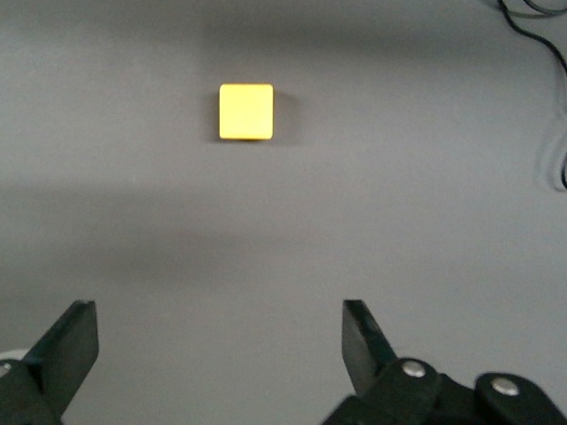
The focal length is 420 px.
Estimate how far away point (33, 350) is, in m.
0.12
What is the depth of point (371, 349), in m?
0.12
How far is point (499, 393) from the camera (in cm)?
9.3
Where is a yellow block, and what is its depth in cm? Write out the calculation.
Pixel: (247, 105)
Edges: (246, 83), (246, 138)
Apparent size = 138 − 83 = 55 px
Physical size ≈ 5.2 cm
Depth = focal length × physical size / apparent size = 420 × 5.2 / 55 = 39.7 cm
